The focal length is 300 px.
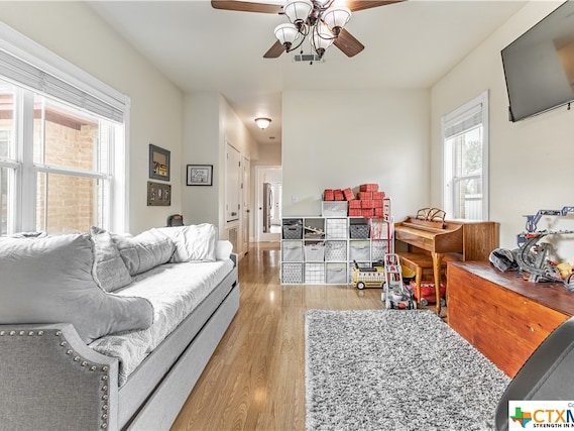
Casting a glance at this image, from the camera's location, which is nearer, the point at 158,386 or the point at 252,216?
the point at 158,386

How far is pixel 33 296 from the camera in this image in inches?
39.6

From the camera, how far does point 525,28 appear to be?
265cm

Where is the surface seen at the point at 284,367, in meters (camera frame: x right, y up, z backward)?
(-0.02, -1.03, -2.06)

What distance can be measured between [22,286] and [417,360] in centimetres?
226

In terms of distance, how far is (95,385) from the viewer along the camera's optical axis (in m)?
0.98

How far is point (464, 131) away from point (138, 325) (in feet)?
12.8

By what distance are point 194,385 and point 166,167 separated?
3.02 metres

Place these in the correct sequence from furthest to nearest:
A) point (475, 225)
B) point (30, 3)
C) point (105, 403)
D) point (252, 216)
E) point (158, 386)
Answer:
point (252, 216) → point (475, 225) → point (30, 3) → point (158, 386) → point (105, 403)

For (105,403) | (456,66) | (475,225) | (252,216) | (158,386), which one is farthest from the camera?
(252,216)

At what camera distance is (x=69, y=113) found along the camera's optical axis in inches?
96.6

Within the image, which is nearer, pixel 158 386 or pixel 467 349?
pixel 158 386

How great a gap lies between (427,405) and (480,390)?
1.32ft

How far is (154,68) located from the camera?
3.68m

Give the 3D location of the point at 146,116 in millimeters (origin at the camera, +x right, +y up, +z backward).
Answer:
(-1660, 1168, -3520)

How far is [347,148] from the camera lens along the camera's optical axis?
450 centimetres

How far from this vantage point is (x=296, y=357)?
2200 millimetres

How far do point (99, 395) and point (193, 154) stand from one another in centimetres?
400

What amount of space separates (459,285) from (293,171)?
8.61ft

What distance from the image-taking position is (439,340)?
2472 mm

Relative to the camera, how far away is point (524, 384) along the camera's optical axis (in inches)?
23.6

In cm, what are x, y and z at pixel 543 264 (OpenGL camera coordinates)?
(179, -35, -220)

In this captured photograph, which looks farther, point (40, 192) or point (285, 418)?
point (40, 192)
